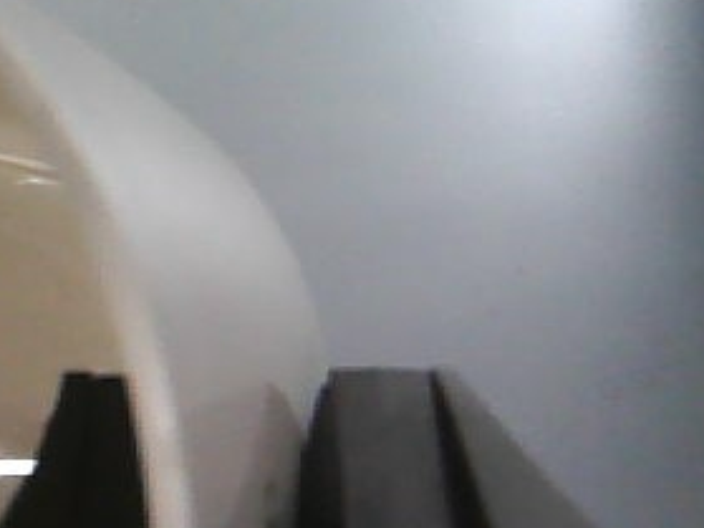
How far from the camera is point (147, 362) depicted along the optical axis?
0.081 metres

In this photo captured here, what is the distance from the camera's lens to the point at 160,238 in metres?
0.090

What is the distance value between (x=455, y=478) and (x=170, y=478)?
2.9cm

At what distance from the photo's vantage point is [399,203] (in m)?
1.347

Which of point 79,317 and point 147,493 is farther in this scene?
point 79,317

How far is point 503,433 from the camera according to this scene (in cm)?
11.2

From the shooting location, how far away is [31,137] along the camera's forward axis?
6.21 inches

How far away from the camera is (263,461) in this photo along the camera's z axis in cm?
9.9

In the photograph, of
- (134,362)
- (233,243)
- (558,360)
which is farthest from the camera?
(558,360)

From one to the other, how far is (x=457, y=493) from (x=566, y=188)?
1.274m

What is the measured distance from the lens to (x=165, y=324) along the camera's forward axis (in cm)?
8.4

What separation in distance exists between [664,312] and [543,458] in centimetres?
20.2

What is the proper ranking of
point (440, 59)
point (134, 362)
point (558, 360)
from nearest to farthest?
1. point (134, 362)
2. point (558, 360)
3. point (440, 59)

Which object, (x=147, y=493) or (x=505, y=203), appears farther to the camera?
(x=505, y=203)

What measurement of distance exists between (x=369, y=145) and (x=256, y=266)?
4.205 feet

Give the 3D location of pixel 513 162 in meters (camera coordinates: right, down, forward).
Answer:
(0.175, -0.110, 1.372)

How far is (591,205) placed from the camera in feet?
4.389

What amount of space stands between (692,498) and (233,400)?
3.700 feet

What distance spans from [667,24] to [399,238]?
17.19 inches

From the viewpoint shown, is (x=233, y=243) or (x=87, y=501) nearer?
(x=87, y=501)

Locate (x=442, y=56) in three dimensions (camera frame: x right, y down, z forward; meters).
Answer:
(0.108, -0.242, 1.462)

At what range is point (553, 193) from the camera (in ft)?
4.428

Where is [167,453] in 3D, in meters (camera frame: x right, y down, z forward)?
(-0.012, 0.012, 0.081)
